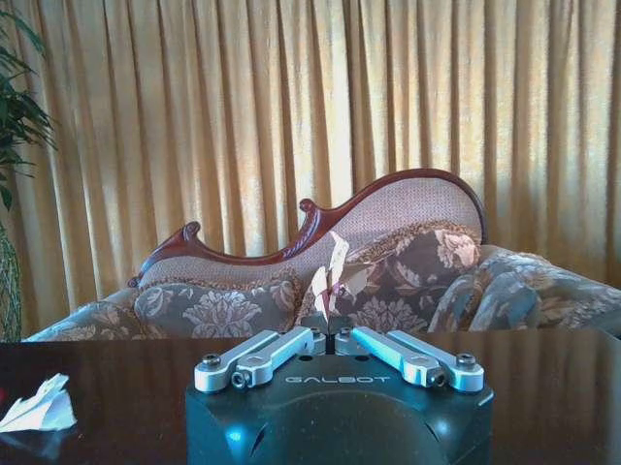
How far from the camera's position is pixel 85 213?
240.7 centimetres

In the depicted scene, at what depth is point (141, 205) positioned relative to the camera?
7.847 feet

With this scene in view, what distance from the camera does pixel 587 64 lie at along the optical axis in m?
2.136

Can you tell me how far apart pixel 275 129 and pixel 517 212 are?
5.035 feet

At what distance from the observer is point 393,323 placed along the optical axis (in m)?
1.447

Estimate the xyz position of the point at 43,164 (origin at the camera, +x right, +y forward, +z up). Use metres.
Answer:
(-1.658, 2.369, 0.444)

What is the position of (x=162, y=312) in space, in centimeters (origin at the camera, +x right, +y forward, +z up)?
(-59.0, 155.0, -32.0)

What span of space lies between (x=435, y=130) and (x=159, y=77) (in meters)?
1.677

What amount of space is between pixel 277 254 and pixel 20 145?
1.811 m

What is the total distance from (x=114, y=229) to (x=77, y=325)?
3.825 feet

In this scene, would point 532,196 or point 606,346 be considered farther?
point 532,196

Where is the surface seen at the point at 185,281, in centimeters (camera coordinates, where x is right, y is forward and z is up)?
(-52.2, 163.9, -20.3)

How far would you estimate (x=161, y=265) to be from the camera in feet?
5.884

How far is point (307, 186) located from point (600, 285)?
1.557 meters

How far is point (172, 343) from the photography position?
24.66 inches

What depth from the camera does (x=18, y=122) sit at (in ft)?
6.221

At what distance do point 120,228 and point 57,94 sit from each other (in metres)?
0.896

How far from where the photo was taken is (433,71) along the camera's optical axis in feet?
7.218

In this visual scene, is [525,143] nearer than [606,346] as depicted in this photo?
No

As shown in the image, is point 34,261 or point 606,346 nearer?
point 606,346

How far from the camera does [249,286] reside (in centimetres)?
163.7
